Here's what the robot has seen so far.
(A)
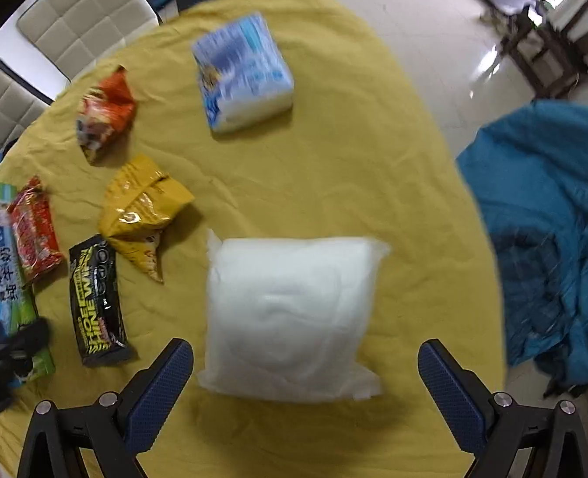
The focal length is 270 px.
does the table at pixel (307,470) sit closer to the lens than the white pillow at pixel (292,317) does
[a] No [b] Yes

a

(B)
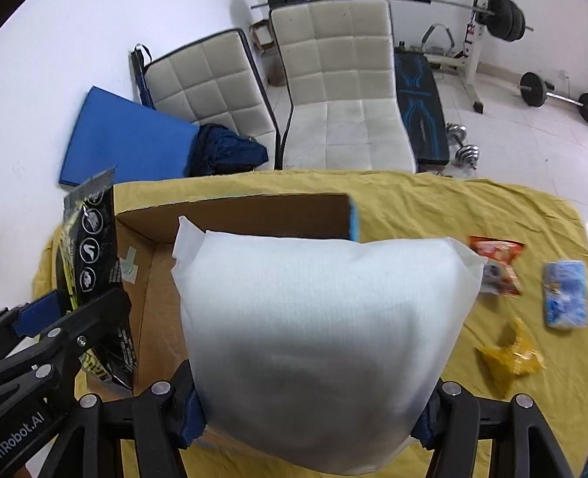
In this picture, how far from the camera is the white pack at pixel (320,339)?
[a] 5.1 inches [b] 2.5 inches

b

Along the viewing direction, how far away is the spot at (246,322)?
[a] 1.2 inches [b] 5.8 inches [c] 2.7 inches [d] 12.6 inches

c

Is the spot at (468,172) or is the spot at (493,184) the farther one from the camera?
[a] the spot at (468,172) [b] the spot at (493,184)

a

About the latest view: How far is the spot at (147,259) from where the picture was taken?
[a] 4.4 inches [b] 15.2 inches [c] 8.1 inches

b

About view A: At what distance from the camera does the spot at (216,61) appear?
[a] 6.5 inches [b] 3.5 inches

a

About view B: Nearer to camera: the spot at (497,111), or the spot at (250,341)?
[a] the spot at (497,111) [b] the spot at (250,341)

b

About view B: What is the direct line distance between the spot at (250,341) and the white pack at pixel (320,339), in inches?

0.7 inches

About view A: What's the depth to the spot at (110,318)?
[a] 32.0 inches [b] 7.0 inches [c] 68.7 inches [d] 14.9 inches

b

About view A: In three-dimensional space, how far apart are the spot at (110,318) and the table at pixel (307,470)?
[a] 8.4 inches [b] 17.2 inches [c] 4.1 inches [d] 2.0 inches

a

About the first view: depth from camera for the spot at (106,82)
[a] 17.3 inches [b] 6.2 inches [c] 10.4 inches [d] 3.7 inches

b

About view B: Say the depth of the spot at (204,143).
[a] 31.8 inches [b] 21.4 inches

a

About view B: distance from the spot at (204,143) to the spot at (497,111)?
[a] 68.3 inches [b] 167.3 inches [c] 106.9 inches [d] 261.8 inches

a

